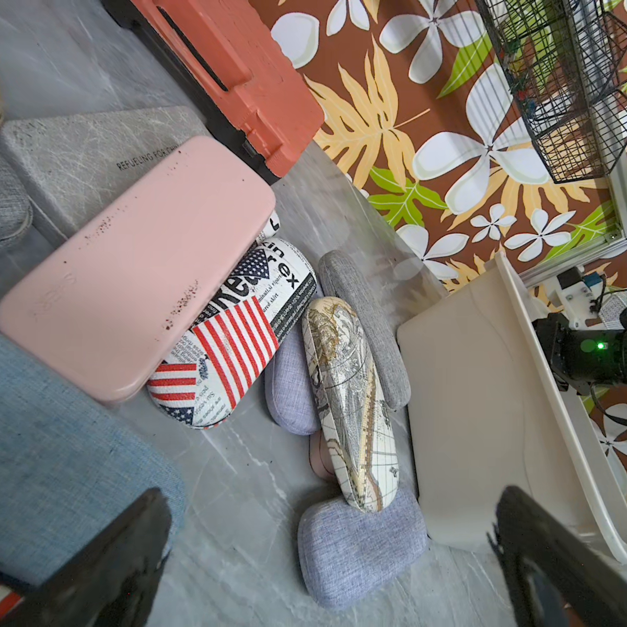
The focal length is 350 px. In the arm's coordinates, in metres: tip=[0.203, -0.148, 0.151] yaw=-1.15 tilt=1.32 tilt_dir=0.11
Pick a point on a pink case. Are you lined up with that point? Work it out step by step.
Pink case: pixel (99, 312)
Going straight down, the gripper lands at: (136, 550)
Offset right in the image: about -0.053 m
Offset up in the image: about 0.086 m
Image right, in the arm's axes = (cos(yaw), sin(yaw)) = (cos(-1.15), sin(-1.15)) = (0.408, -0.913)
Image up, in the arm's axes = (-sin(yaw), cos(yaw)) = (0.913, 0.408)
Move = offset right * image right + offset up * image up = -0.053 * (0.408, -0.913) + 0.086 * (0.913, 0.408) = (0.057, 0.083) m
Goal = tip + move = (0.203, -0.148) + (0.057, 0.083) = (0.260, -0.065) m
Length of the move = sqrt(0.057^2 + 0.083^2) = 0.101 m
Lined up (within 0.02 m)? 0.101 >= 0.02, so no
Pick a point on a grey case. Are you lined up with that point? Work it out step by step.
Grey case: pixel (78, 158)
Going straight down, the gripper lands at: (136, 550)
Offset right in the image: about -0.097 m
Offset up in the image: about 0.174 m
Image right, in the arm's axes = (cos(yaw), sin(yaw)) = (cos(-1.15), sin(-1.15)) = (0.408, -0.913)
Image up, in the arm's axes = (-sin(yaw), cos(yaw)) = (0.913, 0.408)
Move = offset right * image right + offset up * image up = -0.097 * (0.408, -0.913) + 0.174 * (0.913, 0.408) = (0.119, 0.160) m
Goal = tip + move = (0.203, -0.148) + (0.119, 0.160) = (0.322, 0.012) m
Length of the move = sqrt(0.119^2 + 0.160^2) = 0.199 m
Lined up (within 0.02 m)? 0.199 >= 0.02, so no
